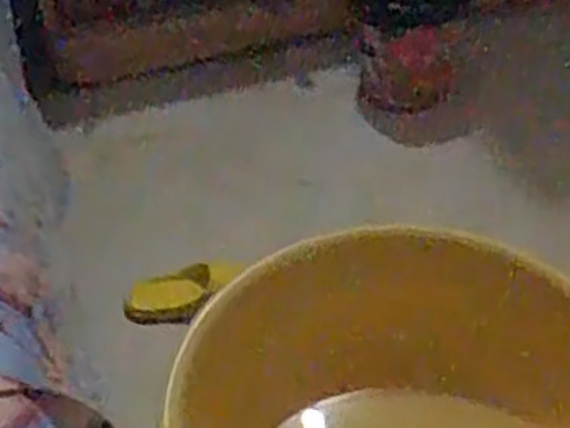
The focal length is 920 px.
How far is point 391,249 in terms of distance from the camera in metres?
0.784

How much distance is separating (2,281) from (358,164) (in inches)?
33.32

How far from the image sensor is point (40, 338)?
0.832m

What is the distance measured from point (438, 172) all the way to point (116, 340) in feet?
2.009

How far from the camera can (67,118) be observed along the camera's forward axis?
145.1 centimetres

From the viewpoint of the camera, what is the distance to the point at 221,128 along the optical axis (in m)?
1.511

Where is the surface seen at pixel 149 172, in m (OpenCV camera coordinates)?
(-0.226, -0.072, 1.542)

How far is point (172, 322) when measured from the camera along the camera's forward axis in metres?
1.522

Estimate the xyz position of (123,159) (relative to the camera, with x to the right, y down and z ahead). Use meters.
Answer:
(-0.267, -0.093, 1.526)

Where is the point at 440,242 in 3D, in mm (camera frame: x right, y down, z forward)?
(131, 23, 776)

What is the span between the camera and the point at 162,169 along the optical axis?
154.3cm

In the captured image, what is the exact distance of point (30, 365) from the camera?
0.794 m

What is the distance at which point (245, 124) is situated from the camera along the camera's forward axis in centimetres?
150.7

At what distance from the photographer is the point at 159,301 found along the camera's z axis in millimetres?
1513
